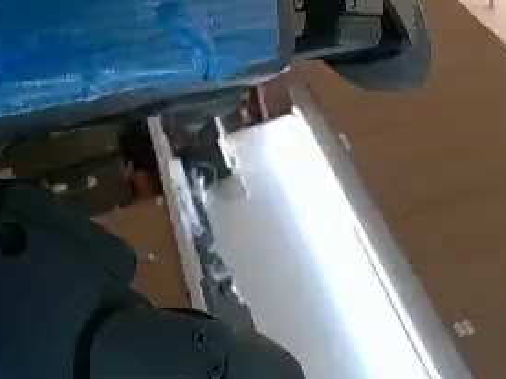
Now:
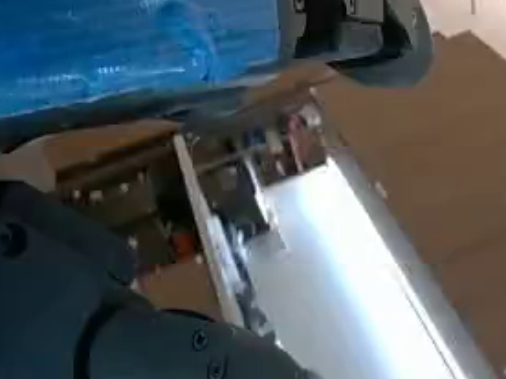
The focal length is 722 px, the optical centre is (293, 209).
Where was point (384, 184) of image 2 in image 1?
[347, 135]
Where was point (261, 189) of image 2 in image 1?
[225, 135]
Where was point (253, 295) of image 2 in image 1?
[212, 239]
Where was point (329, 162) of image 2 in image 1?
[295, 111]
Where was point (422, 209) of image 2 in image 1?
[385, 163]
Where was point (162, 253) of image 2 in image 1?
[122, 193]
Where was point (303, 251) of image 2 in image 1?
[263, 198]
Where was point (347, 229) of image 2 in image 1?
[309, 179]
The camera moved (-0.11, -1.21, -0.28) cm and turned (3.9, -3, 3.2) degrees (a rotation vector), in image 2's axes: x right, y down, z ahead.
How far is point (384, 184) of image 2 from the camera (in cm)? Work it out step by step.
In image 1: (347, 135)
Lens distortion: small
With the camera's turn undone = (347, 135) rotated by (-3.9, 3, -3.2) degrees = (382, 180)
Shift in y = 180 - 184 = -4 px, too small to triangulate
Depth by eye ~ 299.4 cm
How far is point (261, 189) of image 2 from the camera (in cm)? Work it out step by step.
In image 1: (225, 135)
Lens distortion: small
With the camera's turn undone = (225, 135) rotated by (-3.9, 3, -3.2) degrees = (261, 187)
Shift in y = 187 - 189 = -2 px, too small to triangulate
Depth by eye ~ 367.5 cm
